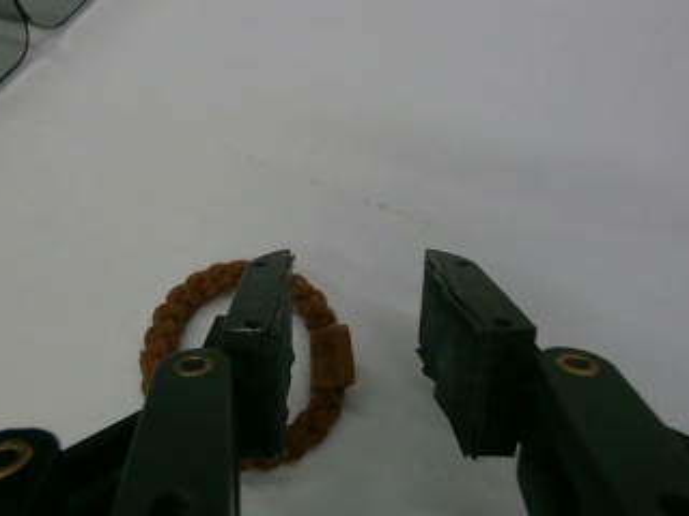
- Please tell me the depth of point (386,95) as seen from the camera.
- That's 168 millimeters.
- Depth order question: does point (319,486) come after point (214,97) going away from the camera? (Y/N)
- N
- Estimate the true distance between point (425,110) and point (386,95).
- About 15 millimeters apart.
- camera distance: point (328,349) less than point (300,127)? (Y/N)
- Y
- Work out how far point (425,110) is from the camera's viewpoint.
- Roughly 164 millimeters.
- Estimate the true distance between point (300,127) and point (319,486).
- Around 112 millimeters.
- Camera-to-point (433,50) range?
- About 180 millimeters from the camera.
